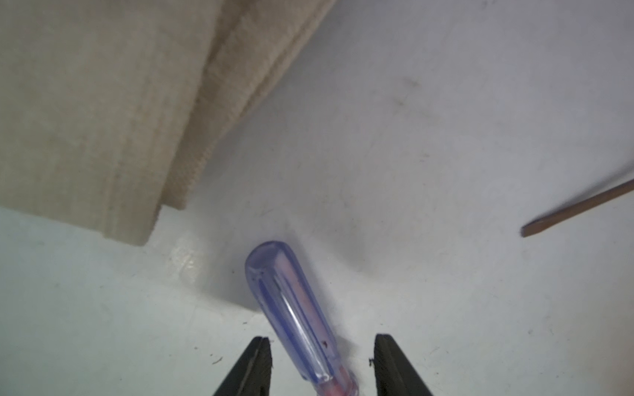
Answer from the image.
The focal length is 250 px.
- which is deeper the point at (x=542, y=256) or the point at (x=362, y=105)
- the point at (x=542, y=256)
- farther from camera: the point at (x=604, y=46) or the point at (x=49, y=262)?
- the point at (x=604, y=46)
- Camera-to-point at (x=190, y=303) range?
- 3.8 inches
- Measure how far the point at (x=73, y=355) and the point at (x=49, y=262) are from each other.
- 1.4 inches
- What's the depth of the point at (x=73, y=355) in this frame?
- 3.5 inches
